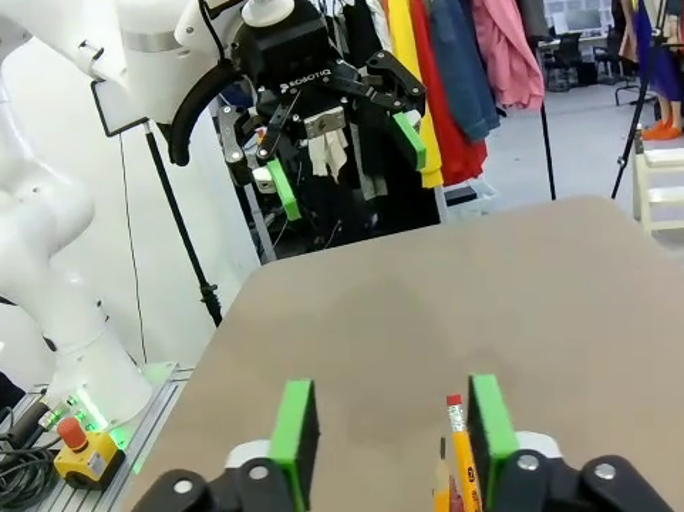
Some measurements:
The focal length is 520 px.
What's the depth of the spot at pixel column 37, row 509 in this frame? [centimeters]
62.8
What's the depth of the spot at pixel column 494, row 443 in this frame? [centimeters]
11.1
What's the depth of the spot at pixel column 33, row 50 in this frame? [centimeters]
137.4
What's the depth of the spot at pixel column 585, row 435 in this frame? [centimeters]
35.6
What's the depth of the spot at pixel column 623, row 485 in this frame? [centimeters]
8.7
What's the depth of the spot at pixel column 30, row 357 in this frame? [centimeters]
175.5
